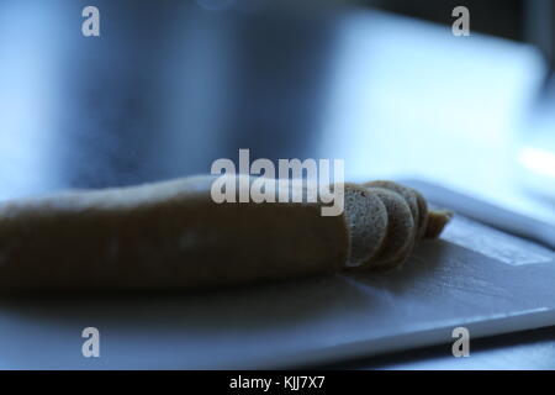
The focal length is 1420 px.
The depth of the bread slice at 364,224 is 1091 mm.
